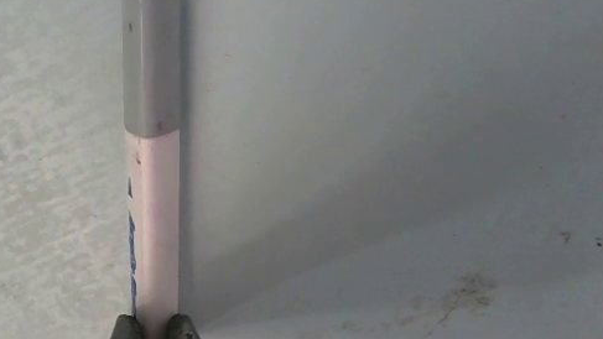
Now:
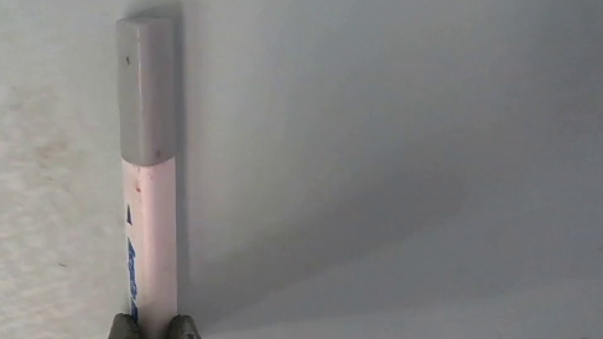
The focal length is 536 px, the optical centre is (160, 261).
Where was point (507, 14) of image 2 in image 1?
out of view
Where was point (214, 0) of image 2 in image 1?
out of view
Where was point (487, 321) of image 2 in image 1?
[439, 219]
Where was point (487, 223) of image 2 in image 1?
[414, 98]
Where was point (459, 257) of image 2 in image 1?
[390, 145]
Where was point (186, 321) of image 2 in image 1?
on the gripper
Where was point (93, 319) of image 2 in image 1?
[17, 250]
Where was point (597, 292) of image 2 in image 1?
[572, 173]
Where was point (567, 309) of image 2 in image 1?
[538, 198]
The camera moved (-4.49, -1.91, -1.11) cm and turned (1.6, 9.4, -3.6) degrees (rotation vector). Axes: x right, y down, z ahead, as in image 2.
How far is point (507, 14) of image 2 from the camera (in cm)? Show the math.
In image 1: out of view, so can't triangulate
Depth: about 11.2 cm
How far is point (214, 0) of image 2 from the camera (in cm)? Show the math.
In image 1: out of view, so can't triangulate
Depth: about 11.4 cm
